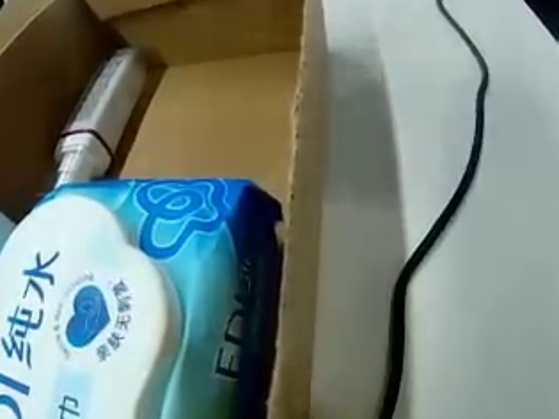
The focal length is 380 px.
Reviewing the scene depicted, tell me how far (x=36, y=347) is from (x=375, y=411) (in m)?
0.108

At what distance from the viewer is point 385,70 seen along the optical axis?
0.679 ft

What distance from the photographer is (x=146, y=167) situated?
19.1 centimetres

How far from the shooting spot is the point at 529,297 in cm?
12.1

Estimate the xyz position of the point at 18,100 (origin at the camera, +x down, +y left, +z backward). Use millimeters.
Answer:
(-61, 133, -154)

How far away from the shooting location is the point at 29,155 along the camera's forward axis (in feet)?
0.533

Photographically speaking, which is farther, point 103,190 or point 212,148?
point 212,148

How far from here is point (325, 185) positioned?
16.5 cm

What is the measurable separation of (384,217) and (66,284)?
0.120 metres

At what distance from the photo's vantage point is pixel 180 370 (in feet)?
0.259

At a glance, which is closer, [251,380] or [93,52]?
[251,380]

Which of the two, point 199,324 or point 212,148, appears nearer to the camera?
point 199,324

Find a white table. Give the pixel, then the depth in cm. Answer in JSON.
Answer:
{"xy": [536, 311], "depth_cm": 11.8}

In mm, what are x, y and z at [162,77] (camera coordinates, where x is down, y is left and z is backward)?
(-92, 79, -237)

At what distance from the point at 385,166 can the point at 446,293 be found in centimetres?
6.5

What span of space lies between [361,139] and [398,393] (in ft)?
0.383

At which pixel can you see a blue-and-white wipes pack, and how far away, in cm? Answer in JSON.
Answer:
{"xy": [100, 354], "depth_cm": 7.6}

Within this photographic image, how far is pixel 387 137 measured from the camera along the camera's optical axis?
0.176m

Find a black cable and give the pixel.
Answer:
(465, 185)

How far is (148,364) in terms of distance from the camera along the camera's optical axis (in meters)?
0.074
